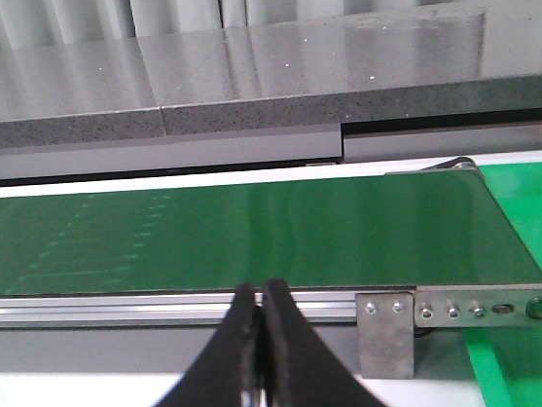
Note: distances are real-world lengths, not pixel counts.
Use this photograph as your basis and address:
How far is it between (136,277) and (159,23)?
97.4 cm

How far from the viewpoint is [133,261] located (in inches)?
13.59

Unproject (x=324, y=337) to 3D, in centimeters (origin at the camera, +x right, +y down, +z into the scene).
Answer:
(3.9, 9.7, 35.3)

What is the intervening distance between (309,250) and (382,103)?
11.50 inches

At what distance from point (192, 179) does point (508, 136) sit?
1.294ft

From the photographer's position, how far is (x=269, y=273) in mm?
317

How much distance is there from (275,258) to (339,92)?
299mm

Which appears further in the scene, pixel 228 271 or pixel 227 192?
pixel 227 192

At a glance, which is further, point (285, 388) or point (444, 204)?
point (444, 204)

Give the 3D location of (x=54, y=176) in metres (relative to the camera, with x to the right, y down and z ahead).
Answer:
(-0.309, -0.038, 0.677)

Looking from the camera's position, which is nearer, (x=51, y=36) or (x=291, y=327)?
(x=291, y=327)

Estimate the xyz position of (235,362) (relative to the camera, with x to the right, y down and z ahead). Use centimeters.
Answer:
(-0.6, 2.6, 7.9)

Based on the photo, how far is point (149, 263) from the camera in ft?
1.119

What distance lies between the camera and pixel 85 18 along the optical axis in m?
1.155

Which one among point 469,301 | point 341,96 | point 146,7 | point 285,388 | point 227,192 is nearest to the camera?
point 285,388

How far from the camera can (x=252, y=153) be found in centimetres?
62.5

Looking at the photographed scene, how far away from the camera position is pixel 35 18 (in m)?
1.187

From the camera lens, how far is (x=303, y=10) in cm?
112.4

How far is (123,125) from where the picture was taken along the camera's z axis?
1.973ft

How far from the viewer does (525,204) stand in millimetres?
478

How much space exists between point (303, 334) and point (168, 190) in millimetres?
368

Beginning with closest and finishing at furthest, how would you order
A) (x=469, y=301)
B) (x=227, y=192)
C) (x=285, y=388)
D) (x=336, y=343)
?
(x=285, y=388) < (x=469, y=301) < (x=336, y=343) < (x=227, y=192)

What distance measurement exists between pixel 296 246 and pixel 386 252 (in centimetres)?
6.2
